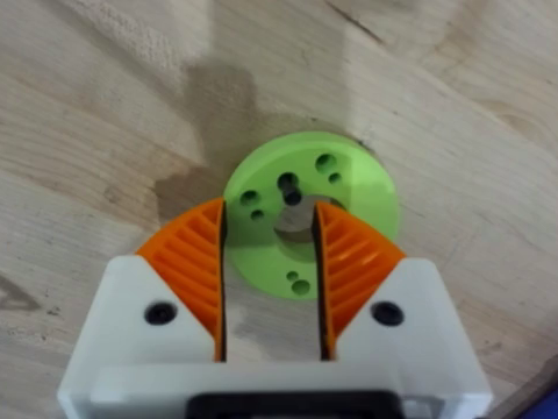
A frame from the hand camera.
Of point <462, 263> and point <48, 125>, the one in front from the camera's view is point <48, 125>.
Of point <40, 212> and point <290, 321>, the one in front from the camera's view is point <40, 212>.
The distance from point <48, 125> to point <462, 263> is 23.6 centimetres.
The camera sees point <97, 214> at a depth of 21.6 centimetres.
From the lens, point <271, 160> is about 19.5 centimetres away.
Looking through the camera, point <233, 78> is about 19.5 centimetres away.
